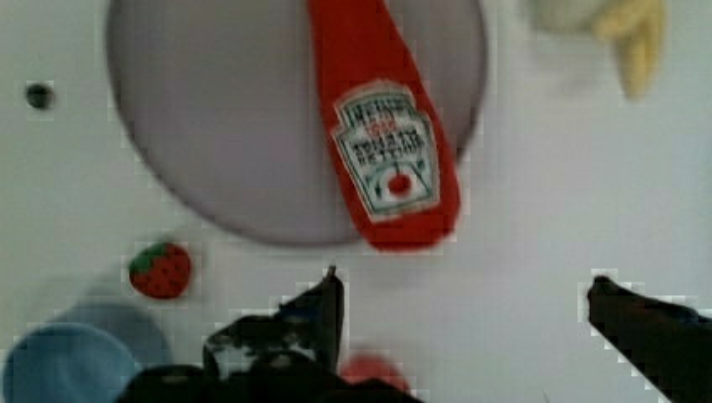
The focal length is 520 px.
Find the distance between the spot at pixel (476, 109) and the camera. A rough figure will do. 37 centimetres.
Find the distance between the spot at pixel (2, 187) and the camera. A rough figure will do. 36 centimetres.
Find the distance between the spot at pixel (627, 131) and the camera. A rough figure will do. 37 centimetres.
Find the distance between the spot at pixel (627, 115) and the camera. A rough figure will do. 37 centimetres.
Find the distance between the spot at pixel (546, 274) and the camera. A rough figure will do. 35 centimetres.
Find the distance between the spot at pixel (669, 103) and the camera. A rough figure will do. 38 centimetres.
